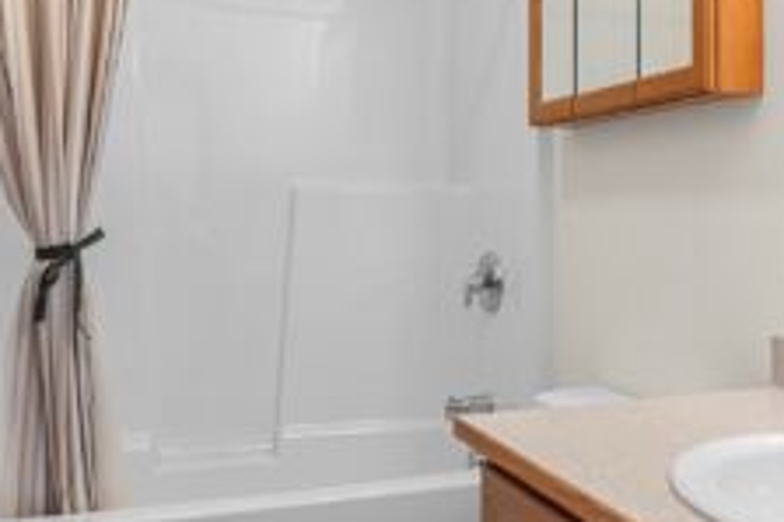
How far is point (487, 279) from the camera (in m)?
2.618
